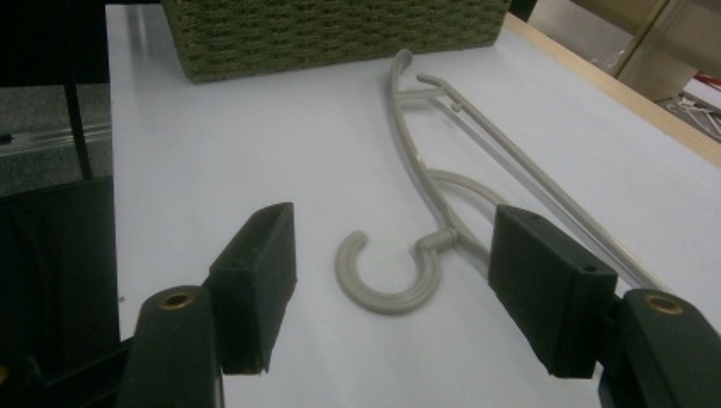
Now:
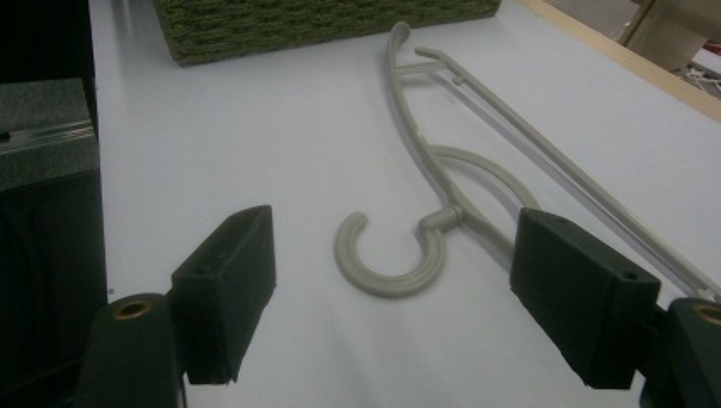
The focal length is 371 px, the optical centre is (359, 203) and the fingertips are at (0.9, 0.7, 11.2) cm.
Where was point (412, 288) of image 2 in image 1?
[408, 305]
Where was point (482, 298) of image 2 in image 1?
[473, 316]
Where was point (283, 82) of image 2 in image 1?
[289, 102]
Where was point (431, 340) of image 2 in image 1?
[425, 356]
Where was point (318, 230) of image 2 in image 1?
[320, 247]
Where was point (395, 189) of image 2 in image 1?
[394, 210]
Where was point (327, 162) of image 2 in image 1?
[330, 182]
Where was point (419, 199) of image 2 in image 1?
[416, 221]
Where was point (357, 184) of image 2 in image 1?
[359, 204]
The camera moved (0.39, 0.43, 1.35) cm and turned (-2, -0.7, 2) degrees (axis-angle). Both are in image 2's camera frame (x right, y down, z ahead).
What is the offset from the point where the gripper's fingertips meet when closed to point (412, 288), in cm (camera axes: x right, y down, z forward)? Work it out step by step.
In image 1: (408, 305)
Lens distortion: small
Without the rotation = (408, 305) rotated by (2, 0.7, -2) degrees = (415, 290)
Parallax in x = 415 - 412 = 3 px, too small to triangulate
Depth by eye ≈ 20.6 cm
Right of the camera = (x - centre x) · depth / focal length = (412 - 359) · 20.6 / 371 = 2.9 cm
Down from the camera = (y - centre y) · depth / focal length = (288 - 203) · 20.6 / 371 = 4.7 cm
From the fingertips = (right, down, depth) - fingertips = (2.9, 4.7, 20.6) - (0.9, 0.7, 11.2) = (2.0, 4.0, 9.4) cm
Would closing now pinch that exact spot? no
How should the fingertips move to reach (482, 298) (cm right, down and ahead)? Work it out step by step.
In image 1: (473, 316)
Lens distortion: small
Without the rotation = (473, 316) rotated by (2, 0.7, -2) degrees = (480, 298)
Parallax in x = 480 - 482 = -2 px, too small to triangulate
Depth by eye ≈ 20.8 cm
Right of the camera = (x - centre x) · depth / focal length = (482 - 359) · 20.8 / 371 = 6.9 cm
Down from the camera = (y - centre y) · depth / focal length = (298 - 203) · 20.8 / 371 = 5.3 cm
From the fingertips = (right, down, depth) - fingertips = (6.9, 5.3, 20.8) - (0.9, 0.7, 11.2) = (6.0, 4.6, 9.6) cm
Would closing now pinch that exact spot? no
